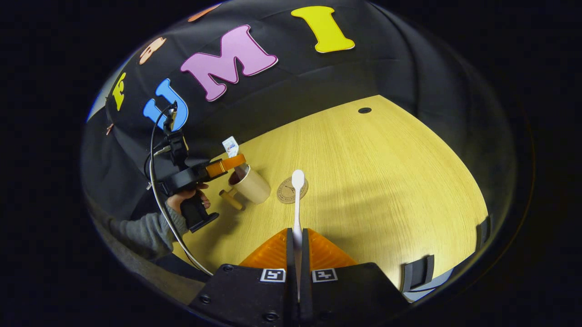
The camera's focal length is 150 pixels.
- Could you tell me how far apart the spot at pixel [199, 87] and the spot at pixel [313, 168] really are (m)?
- 0.636 metres
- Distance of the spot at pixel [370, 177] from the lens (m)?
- 0.270 metres
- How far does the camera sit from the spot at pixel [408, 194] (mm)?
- 194 millimetres
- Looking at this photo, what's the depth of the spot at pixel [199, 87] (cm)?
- 46.6 centimetres
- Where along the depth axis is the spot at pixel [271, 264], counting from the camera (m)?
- 0.080 metres
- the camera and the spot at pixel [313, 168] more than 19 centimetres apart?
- yes
